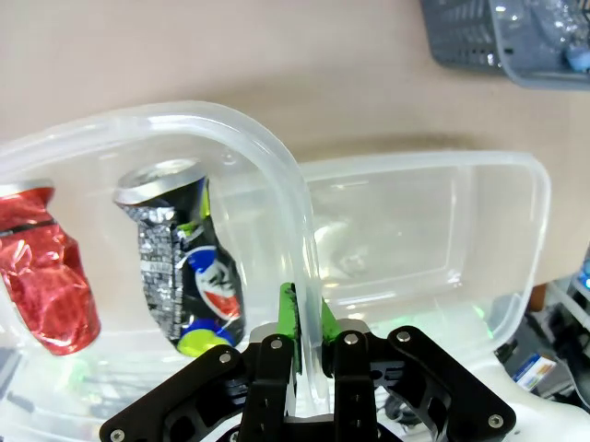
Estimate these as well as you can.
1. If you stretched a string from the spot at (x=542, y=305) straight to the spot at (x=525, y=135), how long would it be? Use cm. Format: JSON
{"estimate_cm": 174.2}
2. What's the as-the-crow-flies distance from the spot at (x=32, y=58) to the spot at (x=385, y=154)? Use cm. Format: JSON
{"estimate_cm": 39.7}
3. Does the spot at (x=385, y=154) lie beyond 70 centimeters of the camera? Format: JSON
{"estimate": false}
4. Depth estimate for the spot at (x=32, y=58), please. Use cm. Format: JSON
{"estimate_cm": 24.5}
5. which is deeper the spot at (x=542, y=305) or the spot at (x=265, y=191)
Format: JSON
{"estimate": "spot at (x=542, y=305)"}
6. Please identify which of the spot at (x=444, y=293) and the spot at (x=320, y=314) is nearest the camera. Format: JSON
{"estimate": "spot at (x=320, y=314)"}
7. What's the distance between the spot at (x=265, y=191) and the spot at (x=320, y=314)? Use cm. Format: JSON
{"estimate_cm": 20.2}
